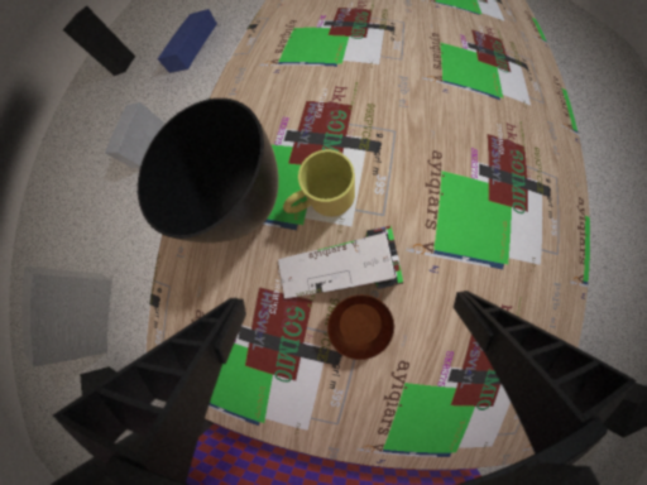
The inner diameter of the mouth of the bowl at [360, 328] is 3.6 inches.
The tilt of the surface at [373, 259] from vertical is 74°.
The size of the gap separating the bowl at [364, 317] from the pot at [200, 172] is 6.2 inches.
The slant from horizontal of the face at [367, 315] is 0°.
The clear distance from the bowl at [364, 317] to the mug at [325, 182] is 4.8 inches.
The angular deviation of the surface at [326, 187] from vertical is 90°.
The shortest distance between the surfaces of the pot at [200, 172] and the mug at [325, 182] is 0.7 inches.
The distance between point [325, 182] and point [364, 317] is 8.6 inches.
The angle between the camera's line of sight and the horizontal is 79°.
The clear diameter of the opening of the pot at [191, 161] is 7.5 inches.
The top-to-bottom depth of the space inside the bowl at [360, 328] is 1.2 inches.
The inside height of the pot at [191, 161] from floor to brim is 5.3 inches.
